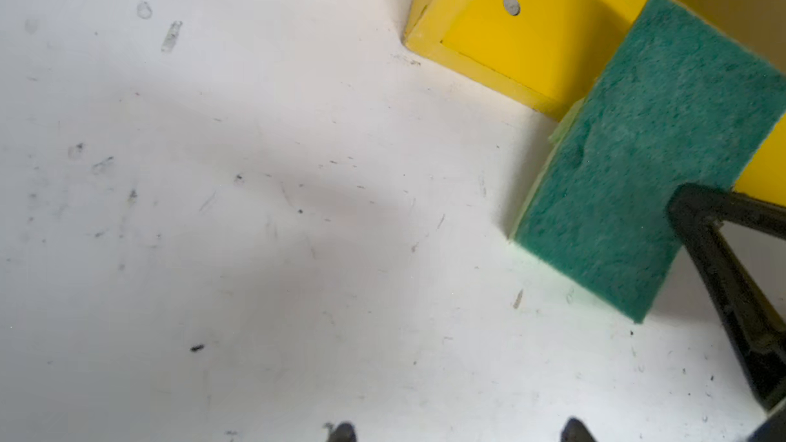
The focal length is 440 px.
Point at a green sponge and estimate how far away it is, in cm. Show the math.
Location: (686, 102)
Endpoints: (565, 274), (727, 38)
Size in pixels = √((727 − 565)² + (274 − 38)²) = 286 px
True size ≈ 11.3 cm
Depth = focal length × true size / size in pixels = 440 × 11.3 / 286 = 17.4 cm
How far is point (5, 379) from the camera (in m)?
0.111
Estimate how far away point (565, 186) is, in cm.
18.2
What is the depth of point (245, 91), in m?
0.153
